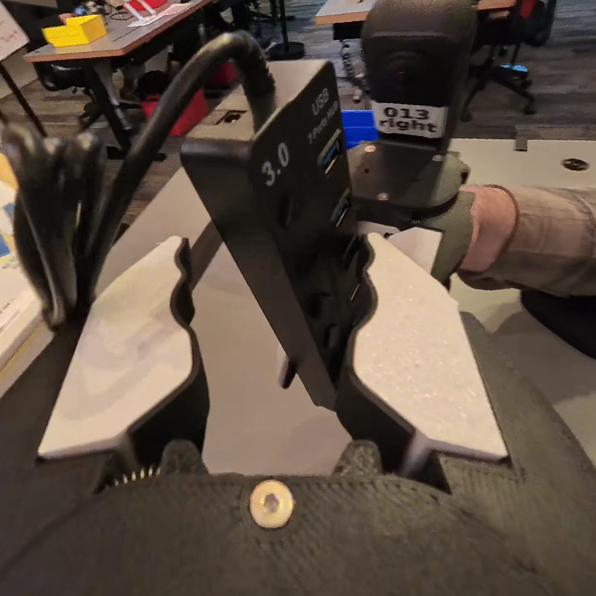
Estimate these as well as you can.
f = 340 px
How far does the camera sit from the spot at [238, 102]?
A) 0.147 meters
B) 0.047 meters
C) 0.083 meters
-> C
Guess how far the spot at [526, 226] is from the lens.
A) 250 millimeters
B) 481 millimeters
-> A
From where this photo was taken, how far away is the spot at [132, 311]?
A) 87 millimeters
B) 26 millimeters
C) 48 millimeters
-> A
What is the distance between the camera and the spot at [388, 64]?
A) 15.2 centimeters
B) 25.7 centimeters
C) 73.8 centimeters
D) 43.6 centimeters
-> A
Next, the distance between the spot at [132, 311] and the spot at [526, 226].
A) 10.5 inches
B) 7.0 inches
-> A
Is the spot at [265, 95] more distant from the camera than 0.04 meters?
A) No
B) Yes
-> B
